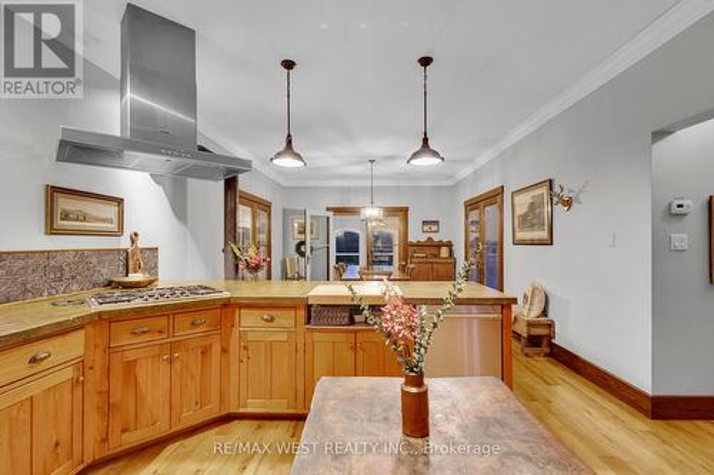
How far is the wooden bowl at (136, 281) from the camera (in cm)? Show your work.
Edges: (110, 281), (157, 281)
True span ≈ 36.4 cm
Span in pixels = 157 − 110 = 47 px
Focal length ≈ 340 px
Distance from the camera = focal length × true span ÷ span in pixels = 340 × 36.4 ÷ 47 = 263.3 cm
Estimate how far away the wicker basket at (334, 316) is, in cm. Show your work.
Edges: (309, 315), (353, 315)
True span ≈ 30.8 cm
Span in pixels = 353 − 309 = 44 px
Distance from the camera = focal length × true span ÷ span in pixels = 340 × 30.8 ÷ 44 = 238.0 cm
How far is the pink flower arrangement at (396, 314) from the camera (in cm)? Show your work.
Edges: (397, 286), (389, 341)
True span ≈ 16.3 cm
Span in pixels = √((397 − 389)² + (341 − 286)²) = 56 px
Distance from the camera = focal length × true span ÷ span in pixels = 340 × 16.3 ÷ 56 = 99.0 cm
